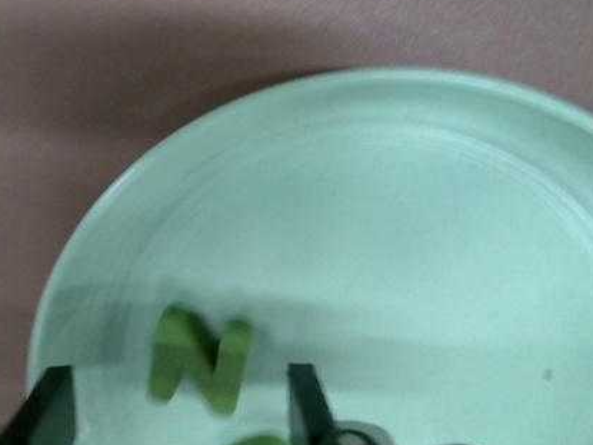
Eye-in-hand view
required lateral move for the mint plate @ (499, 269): Right.
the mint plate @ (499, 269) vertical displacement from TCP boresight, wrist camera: Up 1.4 inches.
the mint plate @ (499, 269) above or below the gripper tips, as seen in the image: Above.
